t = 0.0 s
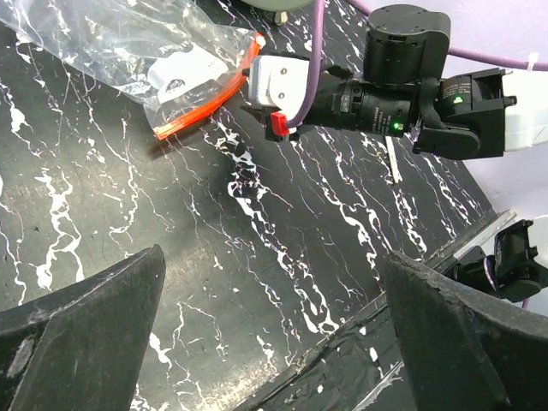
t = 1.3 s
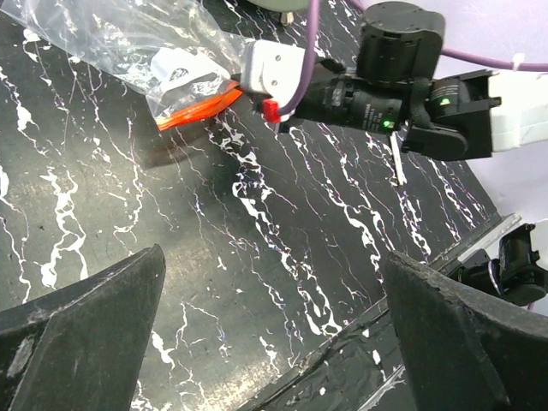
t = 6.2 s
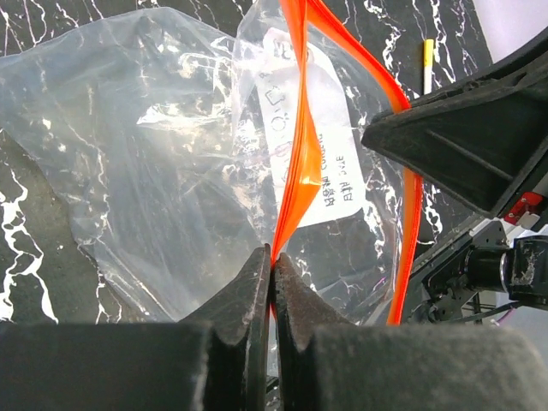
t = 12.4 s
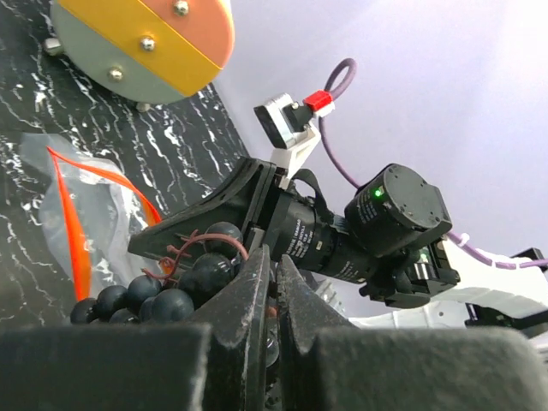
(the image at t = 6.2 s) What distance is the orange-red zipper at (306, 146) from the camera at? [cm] 13.3 centimetres
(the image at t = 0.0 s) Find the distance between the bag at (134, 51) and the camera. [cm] 44.4 centimetres
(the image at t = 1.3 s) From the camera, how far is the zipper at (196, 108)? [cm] 41.0 centimetres
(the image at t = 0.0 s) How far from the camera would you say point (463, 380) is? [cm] 8.3 centimetres
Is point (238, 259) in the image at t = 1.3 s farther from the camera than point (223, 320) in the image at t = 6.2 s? Yes
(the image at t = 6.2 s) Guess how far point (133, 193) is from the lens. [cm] 33.0 centimetres
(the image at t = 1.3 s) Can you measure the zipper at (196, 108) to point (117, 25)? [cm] 17.5 centimetres
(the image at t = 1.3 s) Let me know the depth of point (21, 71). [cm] 38.2 centimetres
